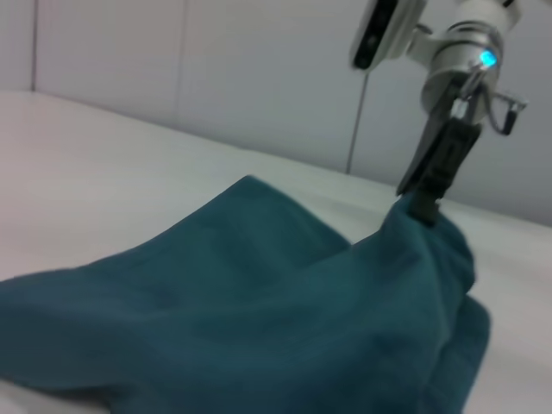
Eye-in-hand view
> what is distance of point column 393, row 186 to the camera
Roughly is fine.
About 88 centimeters
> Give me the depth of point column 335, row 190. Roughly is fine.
About 78 centimeters
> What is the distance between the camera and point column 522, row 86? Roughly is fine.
About 79 centimeters
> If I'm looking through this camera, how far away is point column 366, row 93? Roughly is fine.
About 89 centimeters
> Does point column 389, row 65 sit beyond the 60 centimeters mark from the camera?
Yes
